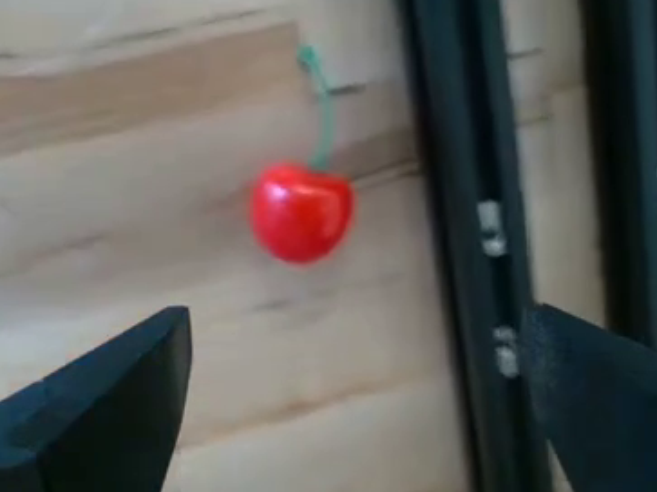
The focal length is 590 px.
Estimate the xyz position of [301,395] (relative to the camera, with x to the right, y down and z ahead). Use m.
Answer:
(-0.008, 0.045, 0.180)

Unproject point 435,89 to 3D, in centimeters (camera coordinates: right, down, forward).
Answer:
(2.8, -4.2, 15.6)

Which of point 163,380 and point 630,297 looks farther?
point 630,297

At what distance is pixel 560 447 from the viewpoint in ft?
0.32

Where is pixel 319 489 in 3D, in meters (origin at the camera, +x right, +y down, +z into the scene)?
(-0.003, 0.077, 0.189)

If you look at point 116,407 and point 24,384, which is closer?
point 116,407

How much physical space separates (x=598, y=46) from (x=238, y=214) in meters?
0.12

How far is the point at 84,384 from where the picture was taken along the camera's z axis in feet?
0.24

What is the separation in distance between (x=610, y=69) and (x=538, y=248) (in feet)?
0.19

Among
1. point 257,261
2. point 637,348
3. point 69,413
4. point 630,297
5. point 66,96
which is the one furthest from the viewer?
point 630,297

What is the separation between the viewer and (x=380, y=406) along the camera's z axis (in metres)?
0.19

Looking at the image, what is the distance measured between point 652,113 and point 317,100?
98 millimetres

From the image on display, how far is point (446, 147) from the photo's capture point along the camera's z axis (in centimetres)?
15.9

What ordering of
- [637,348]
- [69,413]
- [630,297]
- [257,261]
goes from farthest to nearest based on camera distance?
[630,297], [257,261], [637,348], [69,413]

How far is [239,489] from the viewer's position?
0.596ft

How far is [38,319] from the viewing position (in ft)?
0.51

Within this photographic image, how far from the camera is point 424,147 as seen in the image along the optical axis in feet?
0.56

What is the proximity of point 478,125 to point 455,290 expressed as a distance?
50 millimetres

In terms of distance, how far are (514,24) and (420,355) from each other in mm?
104

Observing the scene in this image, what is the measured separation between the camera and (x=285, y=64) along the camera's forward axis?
15.7 centimetres

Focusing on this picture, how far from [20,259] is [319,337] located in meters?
0.09

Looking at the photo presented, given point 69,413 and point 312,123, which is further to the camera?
point 312,123

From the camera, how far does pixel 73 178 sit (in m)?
0.15
